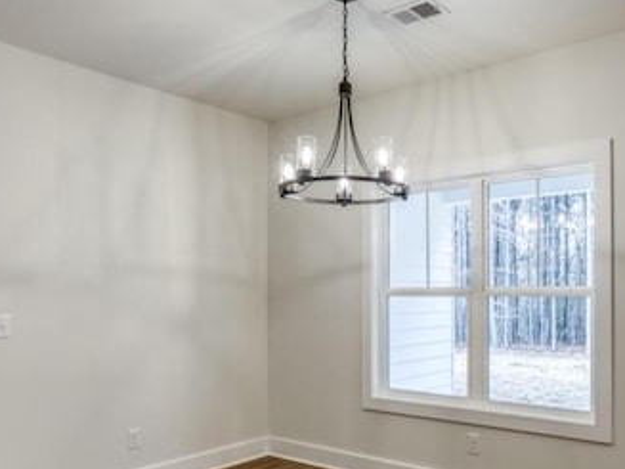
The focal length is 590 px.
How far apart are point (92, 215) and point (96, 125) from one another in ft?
1.92

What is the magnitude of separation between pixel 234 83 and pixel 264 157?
95 cm

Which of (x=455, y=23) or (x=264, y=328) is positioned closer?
(x=455, y=23)

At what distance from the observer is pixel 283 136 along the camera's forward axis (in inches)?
201

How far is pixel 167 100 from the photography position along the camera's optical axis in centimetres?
459

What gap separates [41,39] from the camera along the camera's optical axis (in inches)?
149

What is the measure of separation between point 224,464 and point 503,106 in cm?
335

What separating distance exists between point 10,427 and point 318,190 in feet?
8.59

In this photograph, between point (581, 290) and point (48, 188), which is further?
point (48, 188)

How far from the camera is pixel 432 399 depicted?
3.98 m

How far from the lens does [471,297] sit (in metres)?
3.82

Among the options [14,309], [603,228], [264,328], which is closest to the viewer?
[603,228]

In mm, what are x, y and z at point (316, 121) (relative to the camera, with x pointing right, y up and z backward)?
(60, 881, -4878)

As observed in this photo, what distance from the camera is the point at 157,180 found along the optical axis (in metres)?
4.48

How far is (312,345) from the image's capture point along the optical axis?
4.71 metres

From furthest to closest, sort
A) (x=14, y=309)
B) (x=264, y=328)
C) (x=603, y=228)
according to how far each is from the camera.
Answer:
1. (x=264, y=328)
2. (x=14, y=309)
3. (x=603, y=228)

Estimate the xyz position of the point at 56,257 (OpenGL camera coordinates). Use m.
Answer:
(-1.56, -0.16, -3.97)

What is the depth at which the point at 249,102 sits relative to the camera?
474cm

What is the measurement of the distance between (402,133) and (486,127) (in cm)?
68

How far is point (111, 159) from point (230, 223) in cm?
101

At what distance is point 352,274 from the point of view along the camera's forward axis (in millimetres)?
4469

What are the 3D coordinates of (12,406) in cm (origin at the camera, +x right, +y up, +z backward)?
(-173, -103, -369)

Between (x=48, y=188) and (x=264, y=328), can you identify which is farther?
(x=264, y=328)
